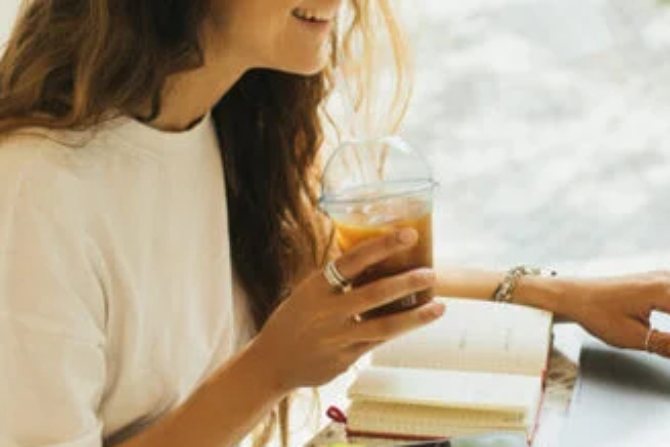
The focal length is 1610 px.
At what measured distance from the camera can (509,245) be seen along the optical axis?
2.60 m

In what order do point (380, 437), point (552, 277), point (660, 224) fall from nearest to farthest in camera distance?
point (380, 437) < point (552, 277) < point (660, 224)

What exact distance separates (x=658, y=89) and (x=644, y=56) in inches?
2.2

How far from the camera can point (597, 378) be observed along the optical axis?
162 cm

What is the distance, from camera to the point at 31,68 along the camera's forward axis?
1.58 metres

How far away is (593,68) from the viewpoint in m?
2.45

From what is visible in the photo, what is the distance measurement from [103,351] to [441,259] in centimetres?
124

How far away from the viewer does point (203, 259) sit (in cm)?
169

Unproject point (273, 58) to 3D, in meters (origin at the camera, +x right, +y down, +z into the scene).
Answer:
(-0.06, -0.17, 1.62)

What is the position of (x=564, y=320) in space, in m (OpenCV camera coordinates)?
(0.25, 0.11, 1.73)

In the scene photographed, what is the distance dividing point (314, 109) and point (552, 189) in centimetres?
79

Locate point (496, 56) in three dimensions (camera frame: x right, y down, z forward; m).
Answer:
(0.25, -0.26, 2.51)

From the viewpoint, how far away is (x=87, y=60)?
5.07 ft

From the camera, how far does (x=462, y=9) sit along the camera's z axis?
8.25ft

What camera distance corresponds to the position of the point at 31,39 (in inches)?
62.9

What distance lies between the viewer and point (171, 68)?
1.59 meters

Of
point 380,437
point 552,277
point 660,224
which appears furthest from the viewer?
point 660,224

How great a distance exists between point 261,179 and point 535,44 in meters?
0.82

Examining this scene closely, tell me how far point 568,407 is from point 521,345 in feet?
0.33

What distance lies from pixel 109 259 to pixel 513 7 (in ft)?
3.70

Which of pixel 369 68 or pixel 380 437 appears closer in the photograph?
pixel 380 437

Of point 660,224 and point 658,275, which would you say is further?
point 660,224
